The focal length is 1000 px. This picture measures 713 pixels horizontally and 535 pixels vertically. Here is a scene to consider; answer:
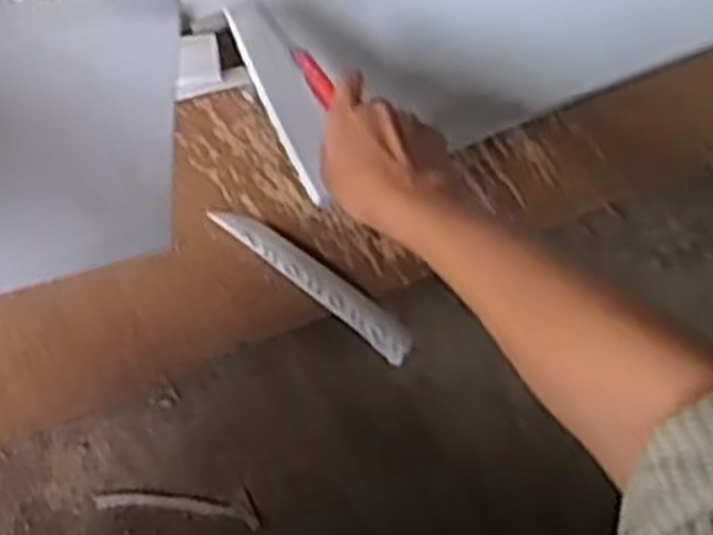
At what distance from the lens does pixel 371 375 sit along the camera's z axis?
0.76 metres

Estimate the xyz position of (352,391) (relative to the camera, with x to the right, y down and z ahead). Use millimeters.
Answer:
(-7, 90, 759)

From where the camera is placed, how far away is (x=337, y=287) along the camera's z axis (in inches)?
26.79

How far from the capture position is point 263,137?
70.6 centimetres

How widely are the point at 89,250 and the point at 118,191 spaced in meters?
0.04

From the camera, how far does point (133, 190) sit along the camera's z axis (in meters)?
0.55

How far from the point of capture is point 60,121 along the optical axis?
505mm

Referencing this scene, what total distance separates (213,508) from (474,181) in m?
0.29

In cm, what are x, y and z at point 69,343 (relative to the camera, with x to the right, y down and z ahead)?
(-18.7, 5.0, 63.5)

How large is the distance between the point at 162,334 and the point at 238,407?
0.11 m

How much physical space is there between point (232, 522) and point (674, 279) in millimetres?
384

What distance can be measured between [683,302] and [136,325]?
16.88 inches

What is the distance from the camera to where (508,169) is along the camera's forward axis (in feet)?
2.41

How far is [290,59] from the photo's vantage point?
0.67 m

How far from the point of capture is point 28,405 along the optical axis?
0.63 meters

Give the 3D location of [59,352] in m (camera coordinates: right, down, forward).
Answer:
(-0.193, 0.056, 0.633)

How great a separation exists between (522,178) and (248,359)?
23.3 centimetres

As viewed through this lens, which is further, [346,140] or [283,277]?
[283,277]

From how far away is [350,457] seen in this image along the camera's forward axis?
743mm
